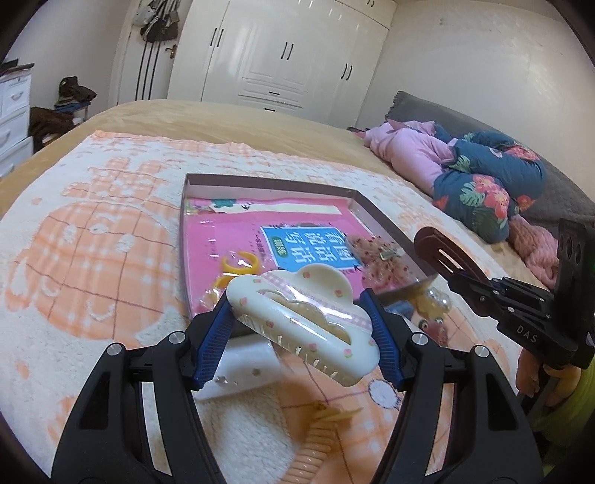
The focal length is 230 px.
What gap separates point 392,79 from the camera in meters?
2.071

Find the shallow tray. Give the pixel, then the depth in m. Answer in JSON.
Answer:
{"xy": [268, 182], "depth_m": 0.341}

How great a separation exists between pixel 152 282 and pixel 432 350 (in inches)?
8.30

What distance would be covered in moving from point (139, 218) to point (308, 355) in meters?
0.251

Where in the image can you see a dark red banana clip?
(442, 251)

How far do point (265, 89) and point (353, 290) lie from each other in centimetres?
259.7

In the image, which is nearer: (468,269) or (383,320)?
(383,320)

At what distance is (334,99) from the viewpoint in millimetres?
2450

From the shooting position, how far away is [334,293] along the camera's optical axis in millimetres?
108

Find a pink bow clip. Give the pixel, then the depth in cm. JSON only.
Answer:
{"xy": [379, 256], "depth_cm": 27.8}

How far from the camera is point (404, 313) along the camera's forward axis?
0.204 meters

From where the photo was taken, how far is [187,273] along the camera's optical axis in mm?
196

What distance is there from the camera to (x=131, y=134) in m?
0.442

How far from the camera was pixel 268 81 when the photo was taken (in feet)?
6.911

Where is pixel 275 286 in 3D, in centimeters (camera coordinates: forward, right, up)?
(10.6, -1.0, -2.3)

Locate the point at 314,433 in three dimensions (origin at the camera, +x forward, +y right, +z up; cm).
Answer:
(11.1, 1.1, -13.1)

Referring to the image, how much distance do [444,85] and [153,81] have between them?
129.77 inches

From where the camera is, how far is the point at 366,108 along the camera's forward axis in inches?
100.01

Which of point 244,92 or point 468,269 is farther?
point 244,92

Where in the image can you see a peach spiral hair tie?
(316, 443)

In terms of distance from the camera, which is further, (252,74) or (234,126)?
(252,74)
